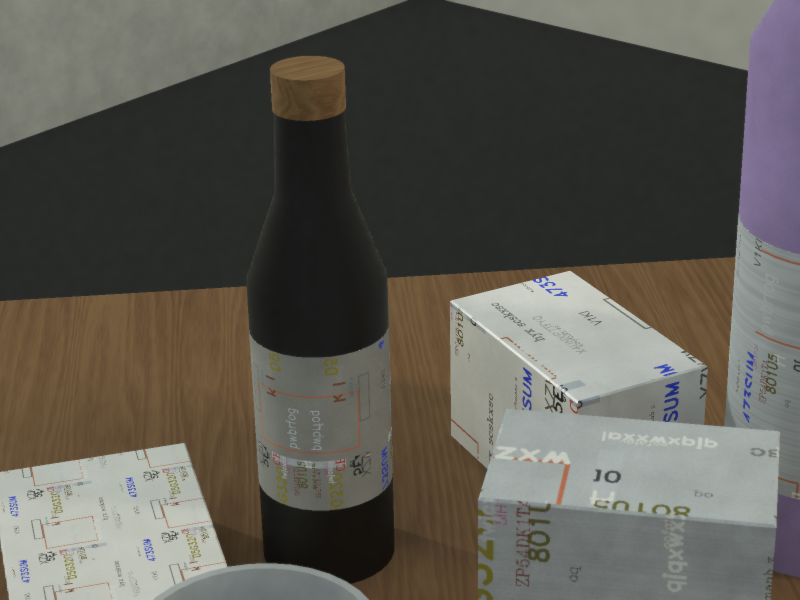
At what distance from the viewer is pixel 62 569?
0.758 m

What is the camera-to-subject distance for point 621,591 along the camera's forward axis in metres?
0.572

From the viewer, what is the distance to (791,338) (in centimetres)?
76.3

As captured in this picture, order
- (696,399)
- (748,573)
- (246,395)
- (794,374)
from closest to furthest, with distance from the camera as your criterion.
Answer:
(748,573) → (794,374) → (696,399) → (246,395)

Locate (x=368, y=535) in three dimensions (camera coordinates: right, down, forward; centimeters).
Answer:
(-1.4, 10.4, 80.7)

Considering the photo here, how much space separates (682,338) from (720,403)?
0.243 ft

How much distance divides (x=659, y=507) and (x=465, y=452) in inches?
13.93

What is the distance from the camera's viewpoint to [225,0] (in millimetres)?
3690

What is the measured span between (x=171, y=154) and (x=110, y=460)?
251.0cm

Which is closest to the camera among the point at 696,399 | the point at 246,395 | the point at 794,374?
the point at 794,374

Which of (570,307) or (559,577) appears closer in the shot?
(559,577)

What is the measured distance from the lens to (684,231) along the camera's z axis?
2.956 meters

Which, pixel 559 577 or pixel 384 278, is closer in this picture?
pixel 559 577

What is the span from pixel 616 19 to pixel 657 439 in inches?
130.11

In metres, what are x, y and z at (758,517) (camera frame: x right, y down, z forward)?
(0.109, 0.066, 0.555)

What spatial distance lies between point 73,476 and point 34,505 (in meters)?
0.027

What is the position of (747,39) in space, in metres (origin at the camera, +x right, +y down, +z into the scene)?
(0.688, -0.516, 3.624)

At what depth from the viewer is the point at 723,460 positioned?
0.585 metres

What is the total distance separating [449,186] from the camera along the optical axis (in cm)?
314.6

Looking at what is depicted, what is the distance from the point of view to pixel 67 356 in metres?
1.012

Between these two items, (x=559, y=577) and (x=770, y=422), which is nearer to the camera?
(x=559, y=577)

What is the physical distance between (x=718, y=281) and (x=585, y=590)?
532 mm

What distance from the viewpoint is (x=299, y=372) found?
76.4cm
